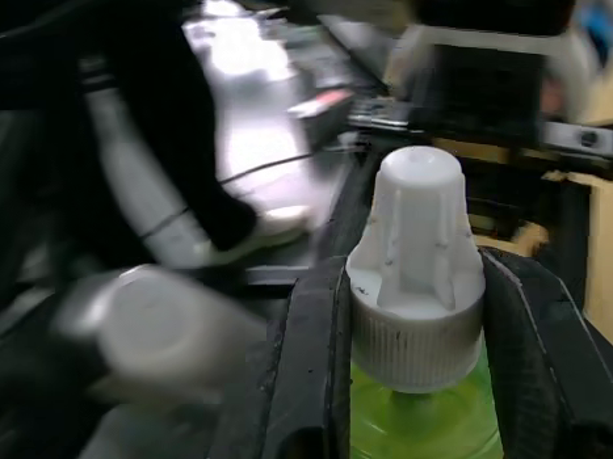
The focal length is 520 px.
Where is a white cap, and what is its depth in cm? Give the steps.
Location: (414, 268)
Opposite edges: (407, 148), (422, 391)
Apparent size = √((422 - 407)² + (391 - 148)²) = 243 px
Actual size ≈ 4.5 cm
Distance from the camera = focal length × actual size / apparent size = 520 × 4.5 / 243 = 9.6 cm
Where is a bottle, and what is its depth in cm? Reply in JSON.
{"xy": [425, 438], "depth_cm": 11.0}
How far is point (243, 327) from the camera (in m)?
0.43
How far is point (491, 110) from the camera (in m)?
0.14
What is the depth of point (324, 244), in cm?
13.5
